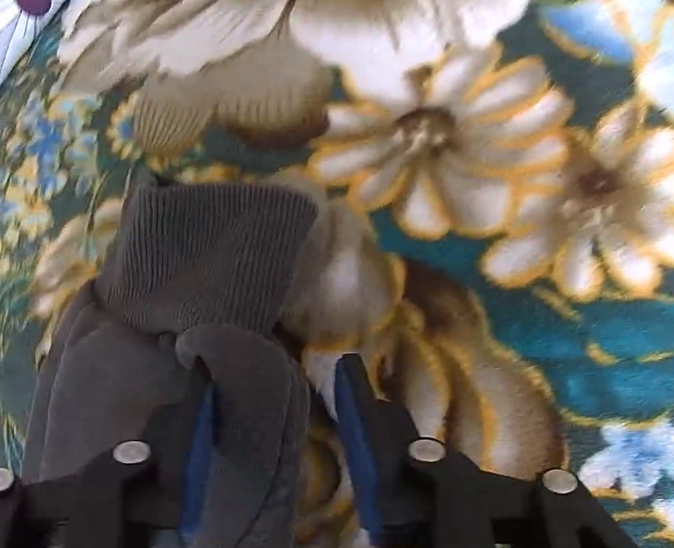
Q1. the depth at the surface at (113, 154) in inches? Format: JSON
A1. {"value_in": 8.1}

Q2. Depth-wise, the surface at (348, 276) or the surface at (521, 346): which comes first? Format: JSON
A2. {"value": "surface at (521, 346)"}

Q3. How far apart are the surface at (113, 154) and the surface at (625, 151) in real space, point to point in inches? Format: JSON
A3. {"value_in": 9.1}

Q4. Please report the distance between the lens and the surface at (307, 343). I need it in inches. Format: JSON
A4. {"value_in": 6.3}

Q5. Tell me the distance from the viewpoint to the surface at (16, 385). I need it in inches. Format: JSON
A5. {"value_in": 8.0}

Q6. Say how far the surface at (521, 346) is from the surface at (16, 385). I need it in inches. Format: JSON
A6. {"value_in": 10.0}

